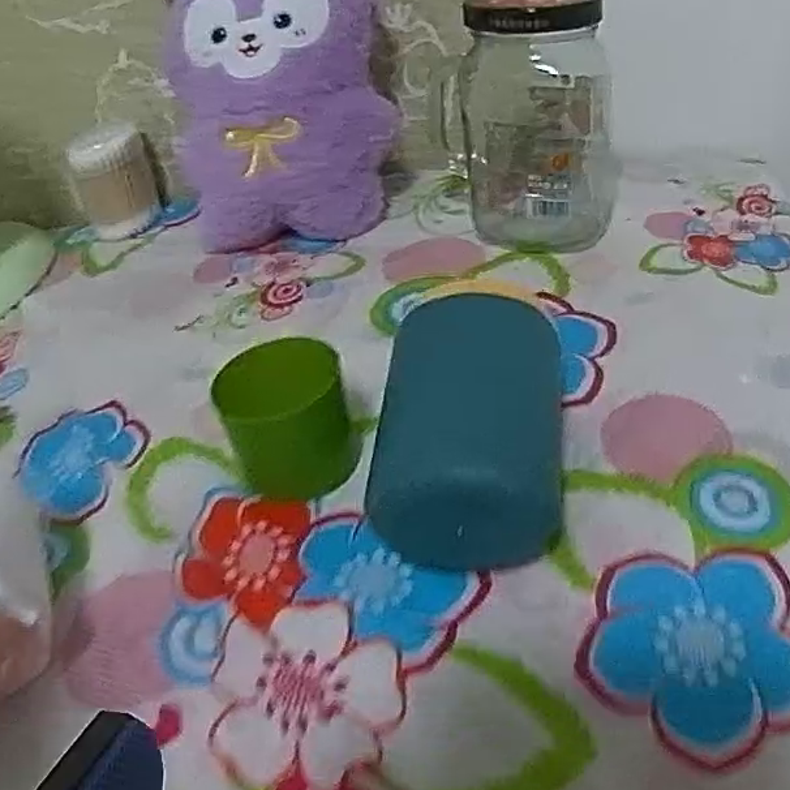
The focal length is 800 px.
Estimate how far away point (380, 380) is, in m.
0.365
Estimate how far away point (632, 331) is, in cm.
37.8
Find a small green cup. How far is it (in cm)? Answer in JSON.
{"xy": [273, 429], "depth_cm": 28.7}
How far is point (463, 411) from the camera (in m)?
0.266
